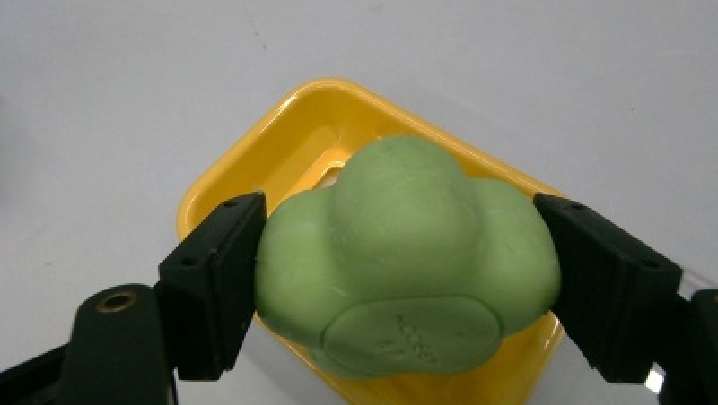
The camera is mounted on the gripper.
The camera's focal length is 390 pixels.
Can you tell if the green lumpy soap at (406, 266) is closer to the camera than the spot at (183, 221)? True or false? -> True.
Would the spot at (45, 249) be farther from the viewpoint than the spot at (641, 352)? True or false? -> True.
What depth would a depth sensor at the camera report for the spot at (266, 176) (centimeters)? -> 16.5cm.
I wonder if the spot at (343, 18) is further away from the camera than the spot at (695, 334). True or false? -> True.
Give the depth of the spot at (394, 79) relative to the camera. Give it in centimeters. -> 20.8cm.
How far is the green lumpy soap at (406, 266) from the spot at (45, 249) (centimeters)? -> 19.2cm.
